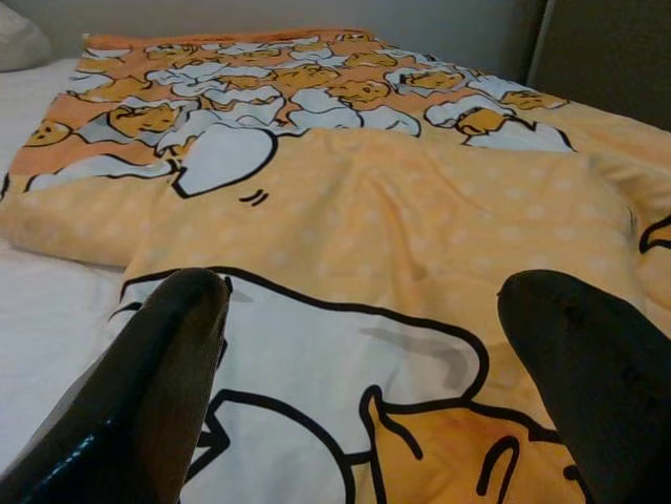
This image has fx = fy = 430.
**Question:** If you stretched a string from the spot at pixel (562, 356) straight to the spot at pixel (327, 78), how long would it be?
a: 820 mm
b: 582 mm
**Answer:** a: 820 mm

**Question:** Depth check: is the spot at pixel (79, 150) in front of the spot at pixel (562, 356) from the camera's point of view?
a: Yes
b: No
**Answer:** b: No

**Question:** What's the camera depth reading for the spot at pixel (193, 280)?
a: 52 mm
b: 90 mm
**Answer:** b: 90 mm

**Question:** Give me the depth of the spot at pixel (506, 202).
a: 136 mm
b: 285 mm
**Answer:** b: 285 mm

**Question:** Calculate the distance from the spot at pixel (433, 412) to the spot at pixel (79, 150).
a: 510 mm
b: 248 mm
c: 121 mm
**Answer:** a: 510 mm

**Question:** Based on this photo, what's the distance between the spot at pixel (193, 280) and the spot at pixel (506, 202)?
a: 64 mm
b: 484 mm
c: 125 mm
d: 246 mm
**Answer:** d: 246 mm

